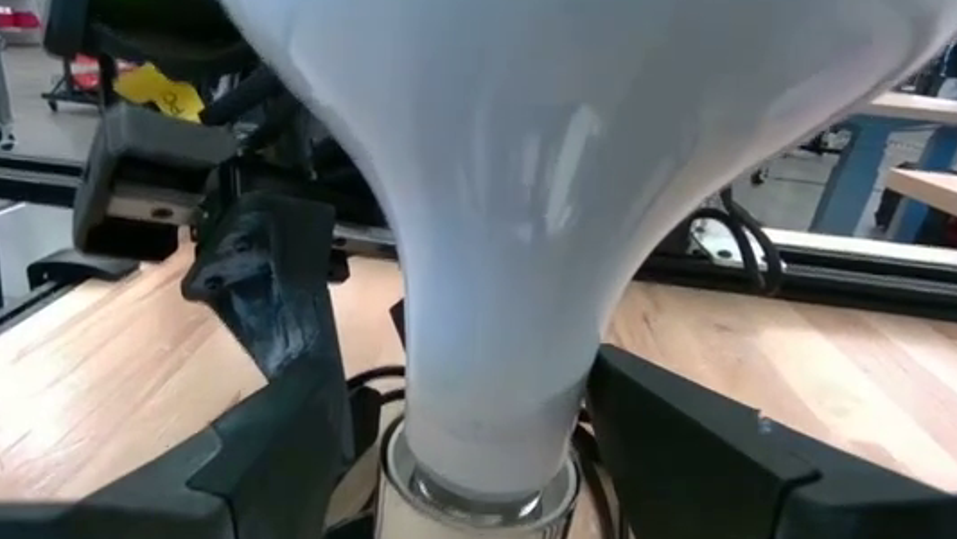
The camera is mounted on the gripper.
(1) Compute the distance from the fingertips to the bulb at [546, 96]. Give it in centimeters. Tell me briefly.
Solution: About 6.3 centimetres.
